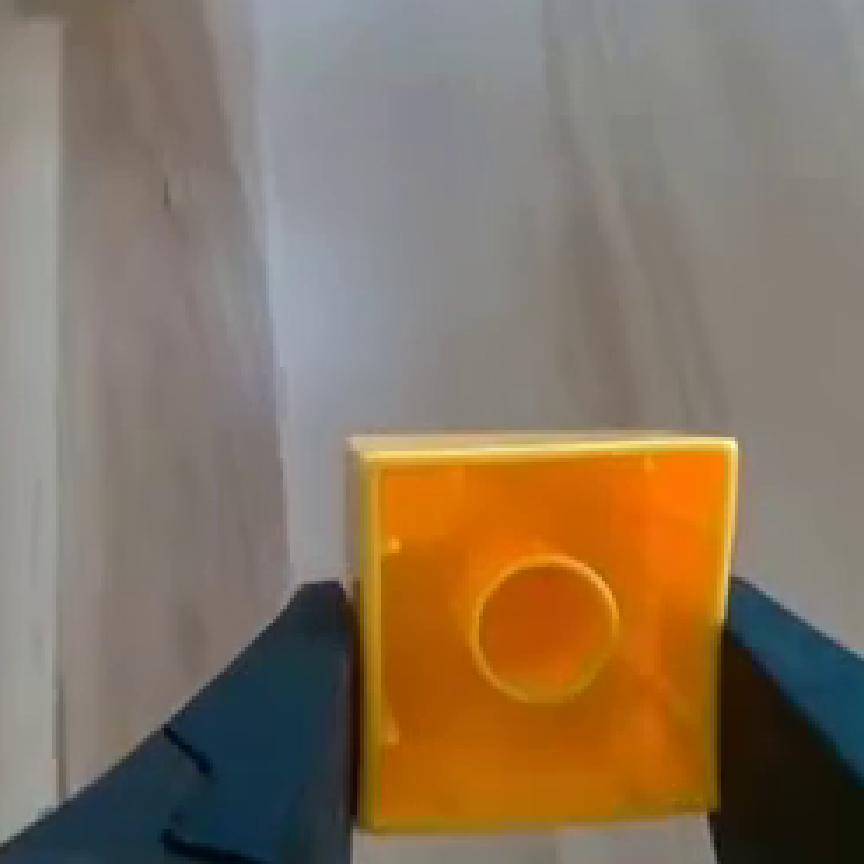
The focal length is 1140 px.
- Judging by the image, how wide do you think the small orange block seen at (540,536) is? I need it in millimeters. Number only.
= 29
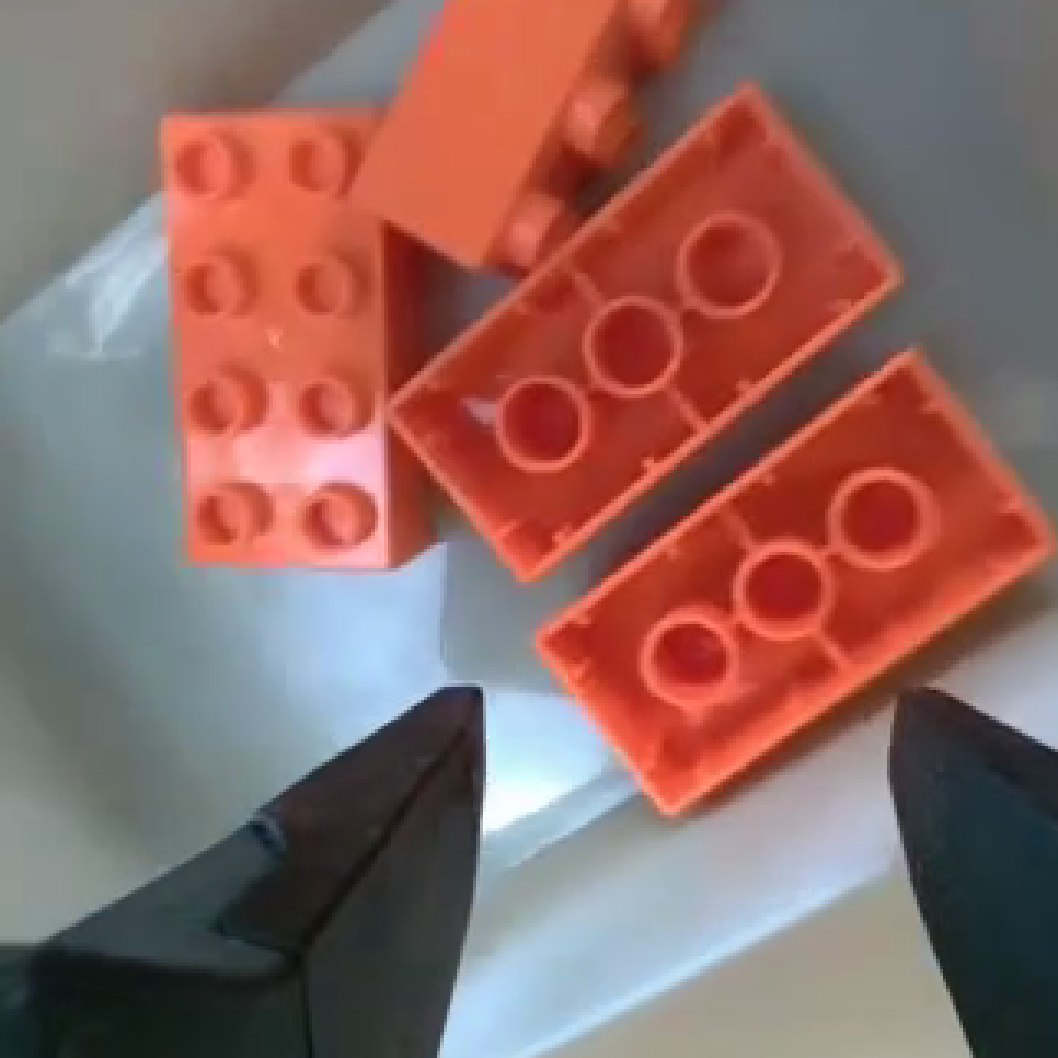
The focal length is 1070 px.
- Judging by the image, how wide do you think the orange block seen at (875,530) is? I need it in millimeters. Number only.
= 31
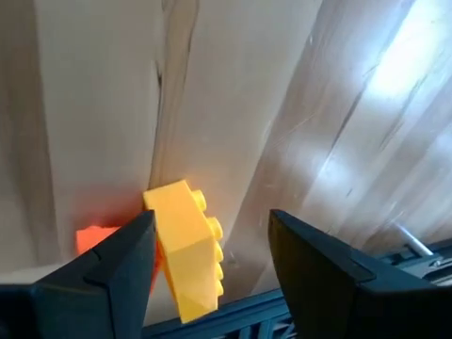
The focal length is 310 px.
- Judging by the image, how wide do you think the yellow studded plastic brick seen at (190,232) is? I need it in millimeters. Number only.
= 21
